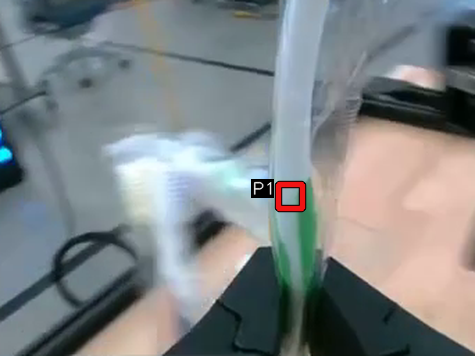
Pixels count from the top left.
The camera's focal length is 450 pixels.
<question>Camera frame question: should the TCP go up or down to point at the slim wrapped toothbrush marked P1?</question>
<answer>Up</answer>
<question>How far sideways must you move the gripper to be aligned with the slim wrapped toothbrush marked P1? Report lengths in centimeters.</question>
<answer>Left by 0.2 cm</answer>
